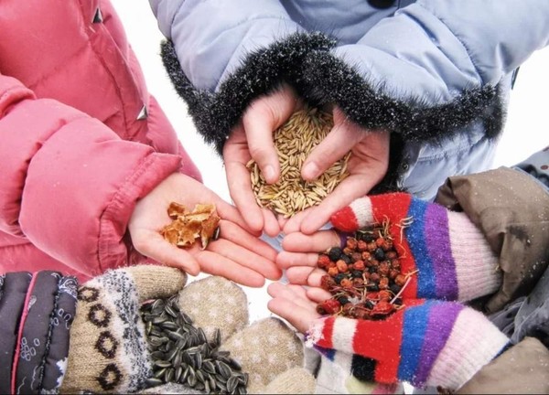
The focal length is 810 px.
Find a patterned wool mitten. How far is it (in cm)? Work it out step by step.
Position in the image: (414, 343)
Edges: (306, 343), (507, 343)
Size in the image = 507 − 306 = 201 px
Actual size ≈ 14.0 cm
Depth = focal length × actual size / size in the image = 810 × 14.0 / 201 = 56.4 cm
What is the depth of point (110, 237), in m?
0.644
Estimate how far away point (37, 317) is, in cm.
53.4
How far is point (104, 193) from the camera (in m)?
0.641
